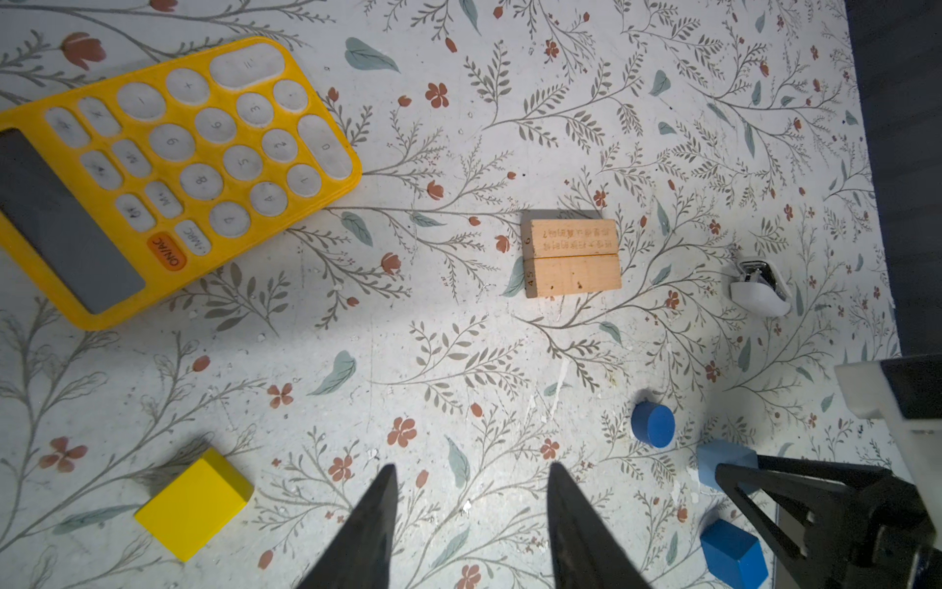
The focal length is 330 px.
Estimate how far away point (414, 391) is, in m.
0.200
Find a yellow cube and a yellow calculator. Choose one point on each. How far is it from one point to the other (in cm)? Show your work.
Yellow cube: pixel (194, 504), depth ≈ 14.6 cm
Yellow calculator: pixel (167, 152), depth ≈ 15.1 cm
Difference in the image plane ≈ 14.8 cm
Depth difference = 15.1 − 14.6 = 0.5 cm
Distance = √(difference in the image plane² + depth difference²) = √(14.8² + 0.5²) = 14.8 cm
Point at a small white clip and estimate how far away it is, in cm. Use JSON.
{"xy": [759, 296], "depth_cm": 29.5}
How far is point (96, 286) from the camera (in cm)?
13.8
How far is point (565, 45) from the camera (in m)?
0.263
